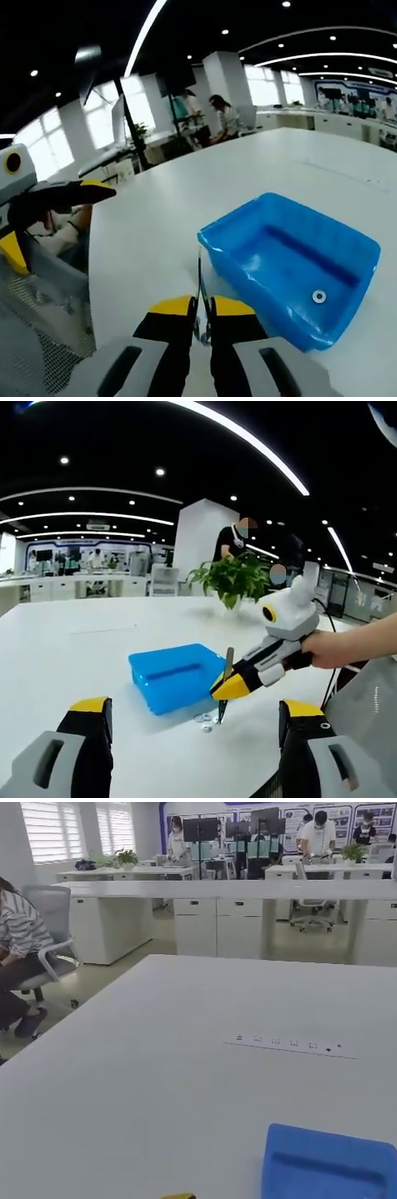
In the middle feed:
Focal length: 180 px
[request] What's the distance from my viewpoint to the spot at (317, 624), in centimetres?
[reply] About 19.8 centimetres
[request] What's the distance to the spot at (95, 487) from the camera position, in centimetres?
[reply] About 260.1 centimetres
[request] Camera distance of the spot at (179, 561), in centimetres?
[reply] About 359.6 centimetres
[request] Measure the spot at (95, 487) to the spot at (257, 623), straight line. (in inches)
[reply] About 153.3 inches
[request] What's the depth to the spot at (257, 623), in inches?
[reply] About 32.3 inches
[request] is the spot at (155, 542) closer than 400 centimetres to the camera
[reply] No
